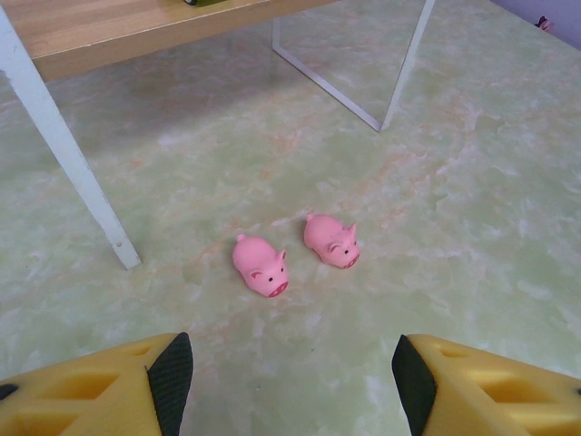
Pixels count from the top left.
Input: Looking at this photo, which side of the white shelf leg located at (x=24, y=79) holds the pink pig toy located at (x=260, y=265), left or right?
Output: Right.
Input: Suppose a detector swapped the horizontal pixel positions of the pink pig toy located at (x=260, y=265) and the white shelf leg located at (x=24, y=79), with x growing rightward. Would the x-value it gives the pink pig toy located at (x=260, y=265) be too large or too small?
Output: Too small.
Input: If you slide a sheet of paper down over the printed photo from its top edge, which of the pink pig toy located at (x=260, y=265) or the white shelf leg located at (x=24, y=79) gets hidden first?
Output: The white shelf leg.
